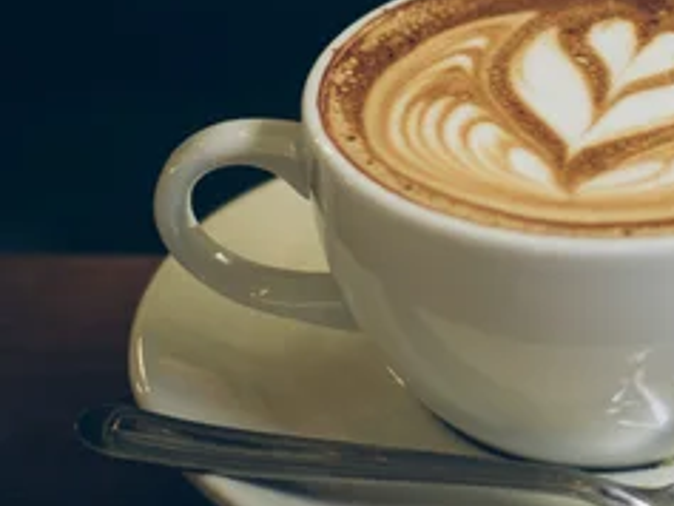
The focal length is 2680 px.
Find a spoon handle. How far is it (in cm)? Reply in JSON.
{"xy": [297, 456], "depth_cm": 44.7}
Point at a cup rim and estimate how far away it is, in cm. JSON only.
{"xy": [587, 240], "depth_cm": 42.2}
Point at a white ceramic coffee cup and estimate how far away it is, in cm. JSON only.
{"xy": [541, 294], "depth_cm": 42.4}
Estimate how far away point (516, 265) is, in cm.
42.2
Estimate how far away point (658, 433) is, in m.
0.45
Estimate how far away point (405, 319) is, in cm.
44.1
